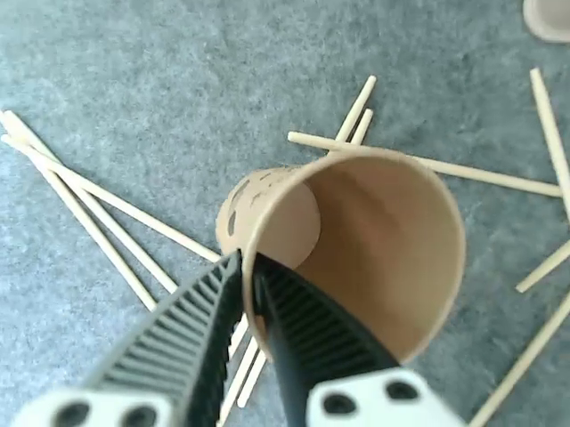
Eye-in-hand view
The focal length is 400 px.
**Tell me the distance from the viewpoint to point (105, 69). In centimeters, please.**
Looking through the camera, point (105, 69) is about 22.0 centimeters away.

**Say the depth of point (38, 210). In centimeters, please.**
The distance between the lens and point (38, 210) is 23.4 centimeters.

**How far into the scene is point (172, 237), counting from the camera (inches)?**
Looking through the camera, point (172, 237) is about 8.8 inches away.

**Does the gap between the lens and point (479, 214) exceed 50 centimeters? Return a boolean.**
false

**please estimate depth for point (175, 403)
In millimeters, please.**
Along the camera's viewing axis, point (175, 403) is 76 millimeters out.

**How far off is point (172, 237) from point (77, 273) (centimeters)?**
The estimated distance from point (172, 237) to point (77, 273) is 6.4 centimeters.

